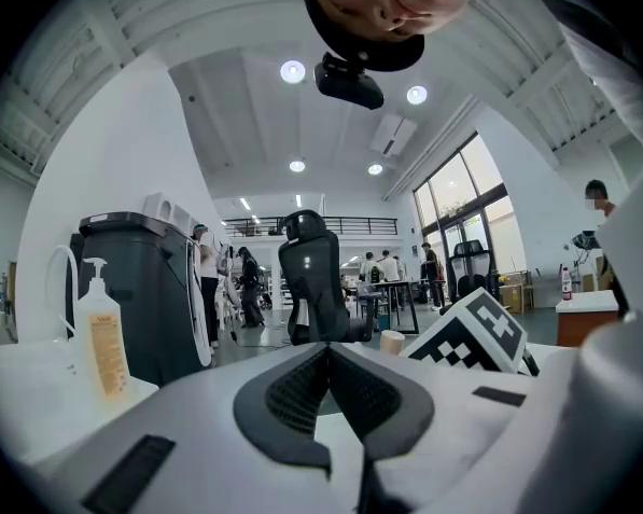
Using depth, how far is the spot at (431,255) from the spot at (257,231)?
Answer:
Around 5.99 meters.
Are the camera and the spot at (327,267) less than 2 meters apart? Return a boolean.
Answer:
True
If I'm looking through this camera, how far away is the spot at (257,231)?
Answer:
Around 6.09 meters.
